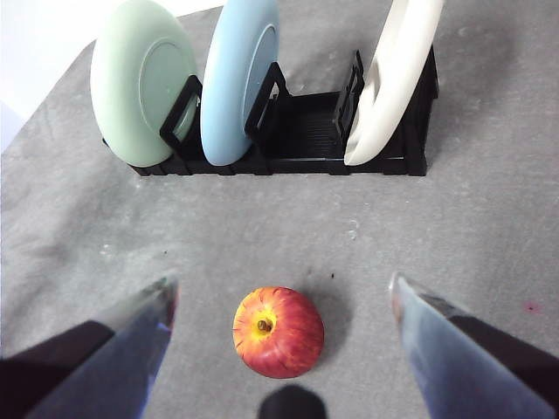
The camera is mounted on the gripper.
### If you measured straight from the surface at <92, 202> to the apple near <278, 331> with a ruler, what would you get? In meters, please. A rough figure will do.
roughly 0.42 meters

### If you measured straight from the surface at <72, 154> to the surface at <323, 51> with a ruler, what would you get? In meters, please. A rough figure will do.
roughly 0.46 meters

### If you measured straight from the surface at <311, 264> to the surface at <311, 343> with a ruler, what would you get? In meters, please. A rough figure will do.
roughly 0.10 meters

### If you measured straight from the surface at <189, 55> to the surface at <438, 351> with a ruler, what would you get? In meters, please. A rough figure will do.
roughly 0.50 meters

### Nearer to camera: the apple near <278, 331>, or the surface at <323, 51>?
I'd say the apple near <278, 331>.

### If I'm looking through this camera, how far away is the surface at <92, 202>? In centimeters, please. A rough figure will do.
Close to 59 centimeters.

